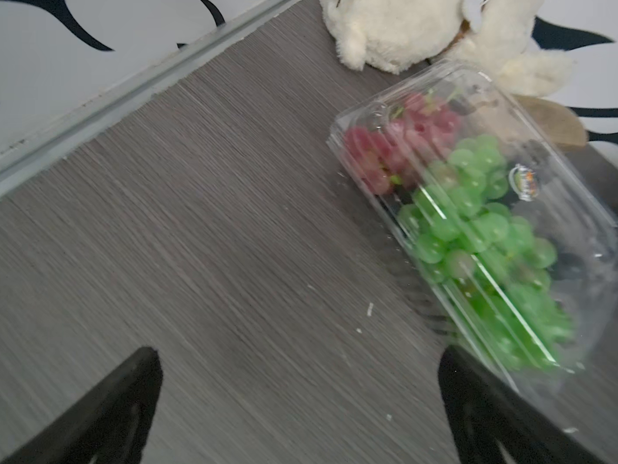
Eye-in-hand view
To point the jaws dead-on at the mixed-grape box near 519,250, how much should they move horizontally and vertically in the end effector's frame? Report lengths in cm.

right by 14.3 centimeters, down by 2.3 centimeters

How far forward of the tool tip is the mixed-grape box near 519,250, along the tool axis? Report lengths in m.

about 0.089 meters

